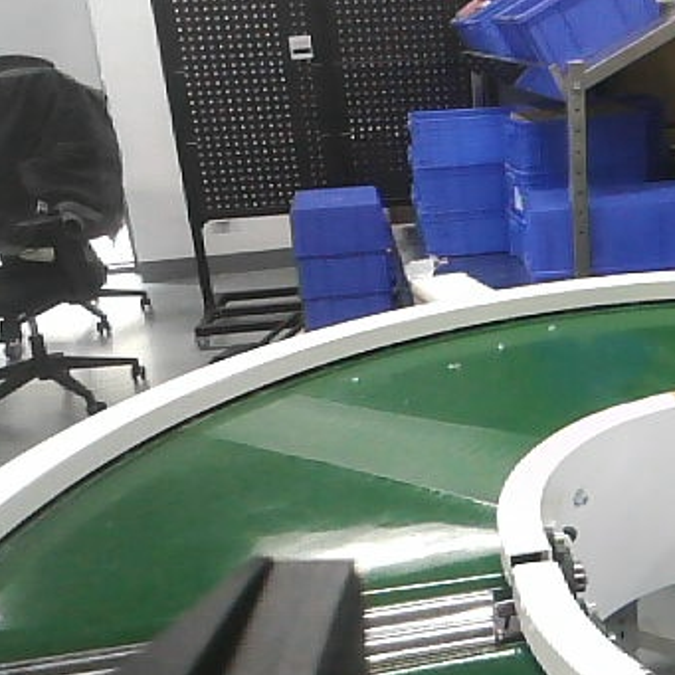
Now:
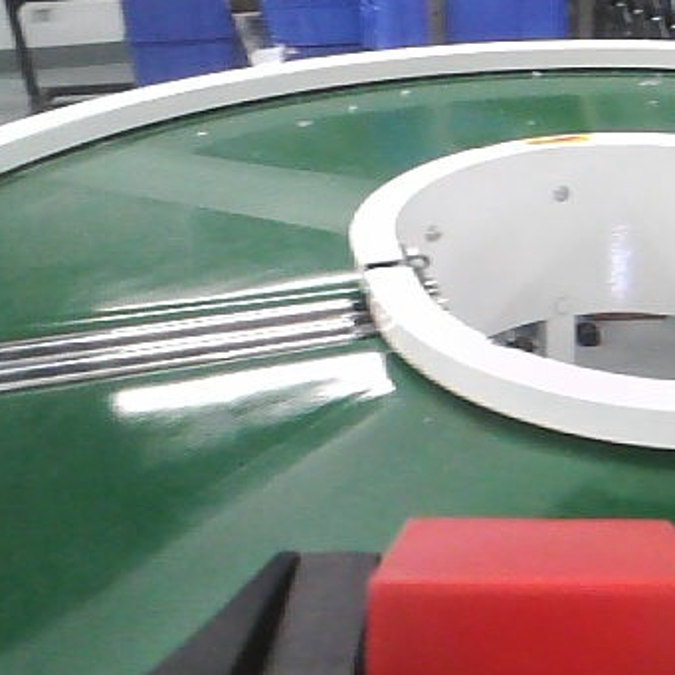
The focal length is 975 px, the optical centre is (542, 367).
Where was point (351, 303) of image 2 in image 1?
[494, 593]
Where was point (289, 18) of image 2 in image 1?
[443, 231]
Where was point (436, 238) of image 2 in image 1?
[583, 503]
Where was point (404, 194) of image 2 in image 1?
[550, 463]
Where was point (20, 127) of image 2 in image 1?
[188, 381]
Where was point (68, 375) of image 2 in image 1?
out of view
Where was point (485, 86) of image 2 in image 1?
[632, 318]
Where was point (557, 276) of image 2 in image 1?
out of view
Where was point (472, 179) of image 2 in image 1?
[621, 437]
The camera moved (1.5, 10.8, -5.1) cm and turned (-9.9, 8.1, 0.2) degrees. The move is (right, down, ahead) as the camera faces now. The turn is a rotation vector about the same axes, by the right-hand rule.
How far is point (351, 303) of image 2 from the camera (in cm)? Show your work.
Same point in image 1: (494, 593)
Lens distortion: small
Corrected for the turn = (494, 593) rotated by (9.9, -8.1, -0.2) degrees = (357, 423)
Shift in y = 423 − 303 = 120 px
Pixels from centre = 423 − 367 = 56 px
Depth = (focal length × move down − pixels from centre × move ahead) ÷ shift = (975 × 10.8 − 56 × (-5.1)) ÷ 120 = (10530 − (-285.6)) ÷ 120 = 10815.6 ÷ 120 = 90.1 cm
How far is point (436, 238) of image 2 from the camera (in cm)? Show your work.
Same point in image 1: (583, 503)
Lens distortion: small
Corrected for the turn = (583, 503) rotated by (9.9, -8.1, -0.2) degrees = (445, 334)
Shift in y = 334 − 238 = 96 px
Pixels from centre = 334 − 367 = -33 px
Depth = (focal length × move down − pixels from centre × move ahead) ÷ shift = (975 × 10.8 − (-33) × (-5.1)) ÷ 96 = (10530 − 168.3) ÷ 96 = 10361.7 ÷ 96 = 107.9 cm
